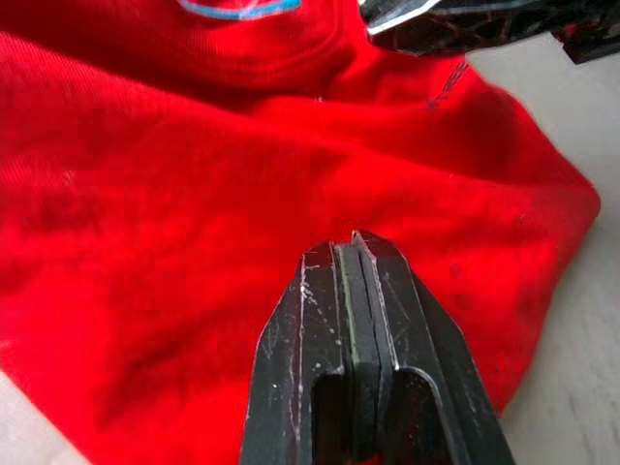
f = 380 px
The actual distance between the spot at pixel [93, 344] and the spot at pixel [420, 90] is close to 14 cm.
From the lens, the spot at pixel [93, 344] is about 8 cm away.
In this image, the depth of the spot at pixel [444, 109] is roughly 15 cm.
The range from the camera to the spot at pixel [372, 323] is 6 cm.
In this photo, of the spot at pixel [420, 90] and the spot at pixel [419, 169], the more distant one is the spot at pixel [420, 90].
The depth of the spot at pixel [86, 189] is 9 cm.
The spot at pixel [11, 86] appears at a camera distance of 8 cm.
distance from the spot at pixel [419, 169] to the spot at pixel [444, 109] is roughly 5 cm
